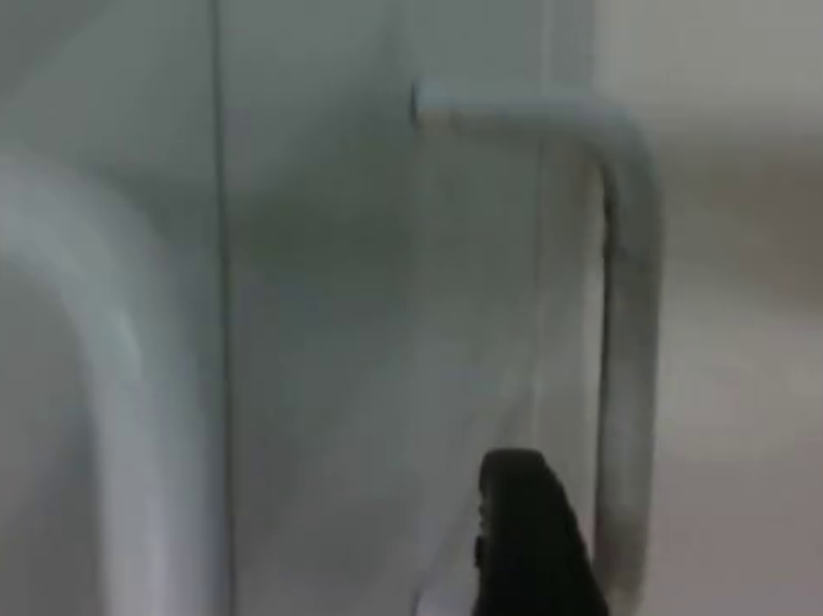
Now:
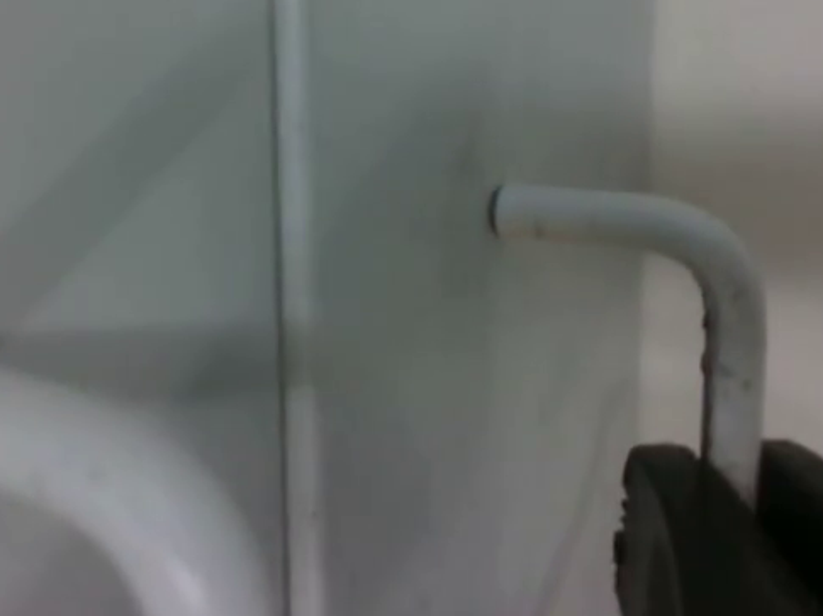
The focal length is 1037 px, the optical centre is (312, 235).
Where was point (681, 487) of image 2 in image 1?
on the gripper
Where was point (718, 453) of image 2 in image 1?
moved
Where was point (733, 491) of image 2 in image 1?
on the gripper
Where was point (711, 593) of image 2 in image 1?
on the gripper
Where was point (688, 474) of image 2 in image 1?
on the gripper
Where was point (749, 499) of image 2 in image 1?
on the gripper
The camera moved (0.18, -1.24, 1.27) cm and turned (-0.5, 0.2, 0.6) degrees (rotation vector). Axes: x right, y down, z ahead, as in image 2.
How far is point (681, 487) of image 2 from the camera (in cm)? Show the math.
Same point in image 1: it moves with the camera, so can't triangulate
Depth by eye ≈ 10.5 cm
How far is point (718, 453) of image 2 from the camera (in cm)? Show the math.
Same point in image 1: it moved, so can't triangulate
Depth by eye ≈ 11.5 cm
